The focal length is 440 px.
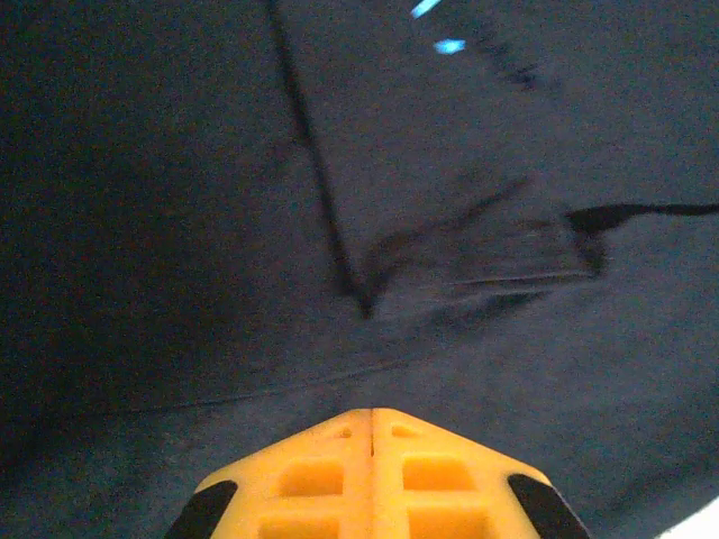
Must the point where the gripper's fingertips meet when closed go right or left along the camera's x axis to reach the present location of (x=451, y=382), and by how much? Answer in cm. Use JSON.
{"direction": "right", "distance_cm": 3.0}

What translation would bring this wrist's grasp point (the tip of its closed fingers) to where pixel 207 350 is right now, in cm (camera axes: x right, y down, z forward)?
(-4.7, -1.1, 3.4)

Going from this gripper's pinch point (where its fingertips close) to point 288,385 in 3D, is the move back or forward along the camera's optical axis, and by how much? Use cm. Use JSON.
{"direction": "forward", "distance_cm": 4.2}

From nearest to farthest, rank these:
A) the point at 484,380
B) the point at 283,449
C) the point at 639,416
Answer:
1. the point at 283,449
2. the point at 484,380
3. the point at 639,416

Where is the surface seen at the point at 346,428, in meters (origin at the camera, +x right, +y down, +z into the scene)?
(-0.003, 0.029, 0.081)

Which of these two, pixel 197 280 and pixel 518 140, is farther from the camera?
pixel 518 140

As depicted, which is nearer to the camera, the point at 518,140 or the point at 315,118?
the point at 315,118

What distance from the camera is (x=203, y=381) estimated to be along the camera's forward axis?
127 millimetres

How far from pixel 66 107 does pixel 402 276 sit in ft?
0.366

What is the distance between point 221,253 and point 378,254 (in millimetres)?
52

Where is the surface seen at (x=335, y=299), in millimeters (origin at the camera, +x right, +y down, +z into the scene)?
(-9, 10, 144)

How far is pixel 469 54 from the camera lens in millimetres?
175

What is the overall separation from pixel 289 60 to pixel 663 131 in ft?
0.627

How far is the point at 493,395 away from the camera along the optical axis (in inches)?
6.52

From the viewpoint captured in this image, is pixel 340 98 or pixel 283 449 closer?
pixel 283 449

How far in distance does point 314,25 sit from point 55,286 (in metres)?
0.115

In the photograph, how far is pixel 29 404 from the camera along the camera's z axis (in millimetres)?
110

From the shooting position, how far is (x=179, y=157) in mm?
129

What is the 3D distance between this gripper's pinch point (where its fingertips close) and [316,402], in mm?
49

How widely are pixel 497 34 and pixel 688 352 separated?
0.176 m

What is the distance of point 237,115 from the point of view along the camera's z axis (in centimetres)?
13.7

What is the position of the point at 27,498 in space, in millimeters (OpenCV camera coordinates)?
(-84, 57, 108)

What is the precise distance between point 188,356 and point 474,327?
0.329 ft

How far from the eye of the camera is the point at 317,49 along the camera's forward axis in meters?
0.149

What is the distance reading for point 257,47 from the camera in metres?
0.141

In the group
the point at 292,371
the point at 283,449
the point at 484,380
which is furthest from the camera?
the point at 484,380

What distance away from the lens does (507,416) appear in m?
0.167
